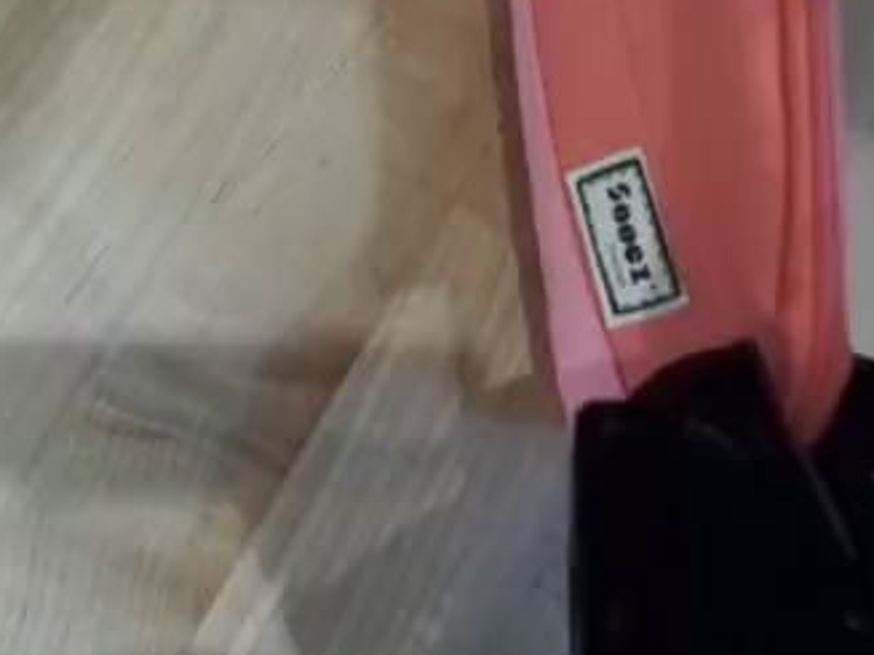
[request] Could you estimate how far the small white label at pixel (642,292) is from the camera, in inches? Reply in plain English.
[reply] The small white label at pixel (642,292) lies at roughly 7.9 in from the camera.
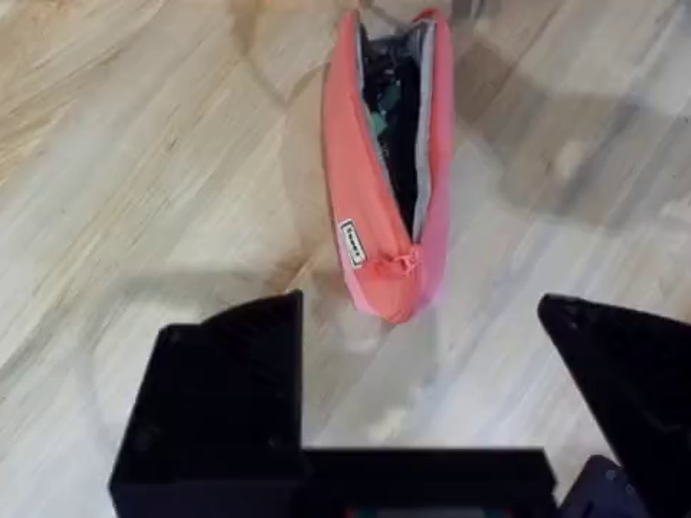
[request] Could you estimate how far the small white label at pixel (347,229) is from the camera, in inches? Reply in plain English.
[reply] The small white label at pixel (347,229) lies at roughly 15.6 in from the camera.
